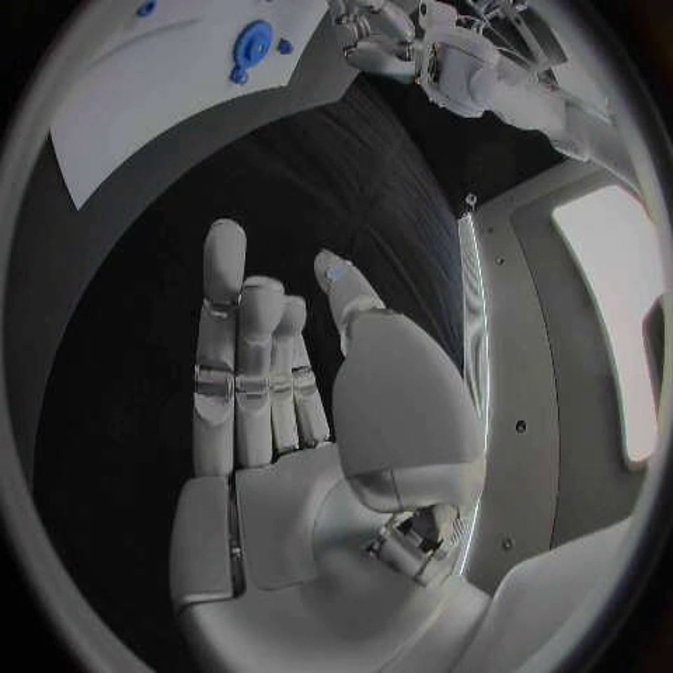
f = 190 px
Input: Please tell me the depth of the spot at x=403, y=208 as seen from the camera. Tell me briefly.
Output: 111 cm or so.
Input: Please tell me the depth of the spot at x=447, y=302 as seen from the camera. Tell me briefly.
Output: 120 cm or so.
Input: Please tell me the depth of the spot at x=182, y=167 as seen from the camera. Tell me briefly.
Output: 19 cm or so.
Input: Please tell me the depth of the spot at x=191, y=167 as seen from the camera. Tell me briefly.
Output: 21 cm or so.
